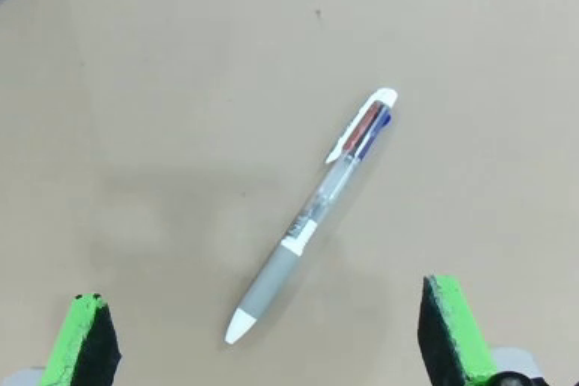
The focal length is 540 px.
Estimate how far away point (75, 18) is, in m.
0.245
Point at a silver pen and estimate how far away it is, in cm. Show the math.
Position in the image: (317, 214)
Edge pixels: (226, 343), (391, 89)
Span in pixels = √((391 - 226)² + (343 - 89)²) = 303 px
True span ≈ 14.2 cm
Distance = focal length × true span / span in pixels = 540 × 14.2 / 303 = 25.3 cm
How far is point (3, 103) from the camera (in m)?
0.236
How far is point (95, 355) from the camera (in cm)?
11.8
